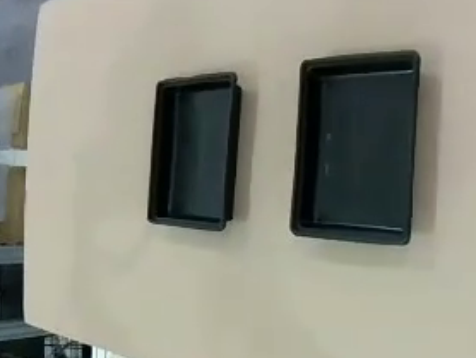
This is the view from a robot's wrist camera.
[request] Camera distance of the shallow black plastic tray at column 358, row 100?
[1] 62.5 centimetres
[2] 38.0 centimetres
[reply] [1]
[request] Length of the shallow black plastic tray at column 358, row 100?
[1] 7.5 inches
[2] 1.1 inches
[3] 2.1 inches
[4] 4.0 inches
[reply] [1]
